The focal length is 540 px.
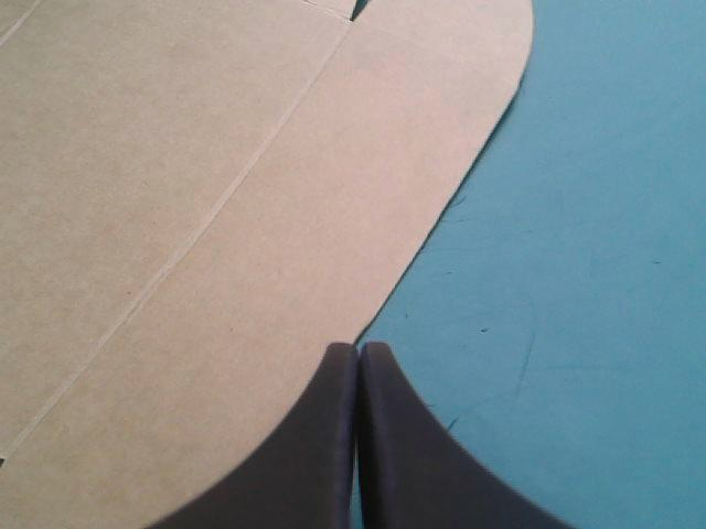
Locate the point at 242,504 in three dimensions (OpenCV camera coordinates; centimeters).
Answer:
(-1.3, 3.0, 6.3)

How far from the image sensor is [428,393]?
0.574ft

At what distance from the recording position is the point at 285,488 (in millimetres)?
67

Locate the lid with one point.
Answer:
[200, 198]

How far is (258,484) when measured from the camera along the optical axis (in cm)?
6.8

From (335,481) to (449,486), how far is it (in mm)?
14

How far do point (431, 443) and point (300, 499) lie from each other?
0.023 meters

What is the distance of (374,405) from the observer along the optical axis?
9.2 centimetres

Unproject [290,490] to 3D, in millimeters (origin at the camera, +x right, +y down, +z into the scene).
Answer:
(-7, 30, 66)

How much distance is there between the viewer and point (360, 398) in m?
0.099

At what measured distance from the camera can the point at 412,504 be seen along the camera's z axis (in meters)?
0.064

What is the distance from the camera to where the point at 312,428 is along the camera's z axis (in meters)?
0.083

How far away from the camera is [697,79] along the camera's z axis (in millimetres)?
213

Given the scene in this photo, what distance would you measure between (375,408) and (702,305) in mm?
141
